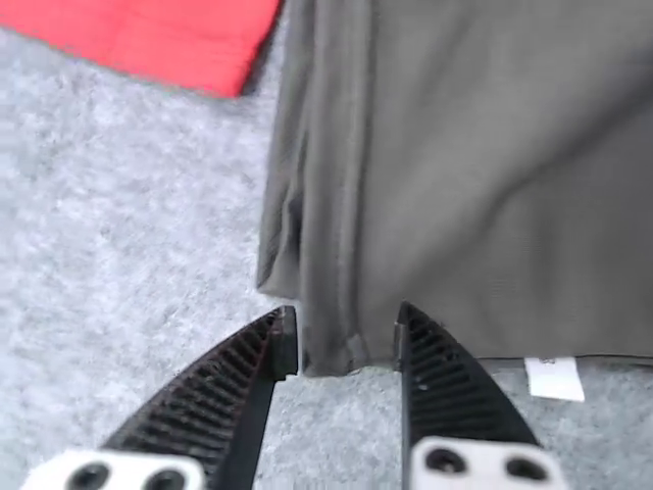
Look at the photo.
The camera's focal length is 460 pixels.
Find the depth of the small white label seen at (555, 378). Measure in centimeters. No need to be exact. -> It's 16 centimeters away.
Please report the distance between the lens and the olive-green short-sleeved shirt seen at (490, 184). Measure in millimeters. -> Looks like 144 millimeters.
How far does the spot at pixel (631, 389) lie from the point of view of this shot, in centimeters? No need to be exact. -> 15 centimeters or so.
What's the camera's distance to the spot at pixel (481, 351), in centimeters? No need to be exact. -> 15 centimeters.
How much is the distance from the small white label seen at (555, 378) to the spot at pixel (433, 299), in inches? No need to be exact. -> The distance is about 2 inches.
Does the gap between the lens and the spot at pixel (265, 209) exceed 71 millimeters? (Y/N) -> Y.
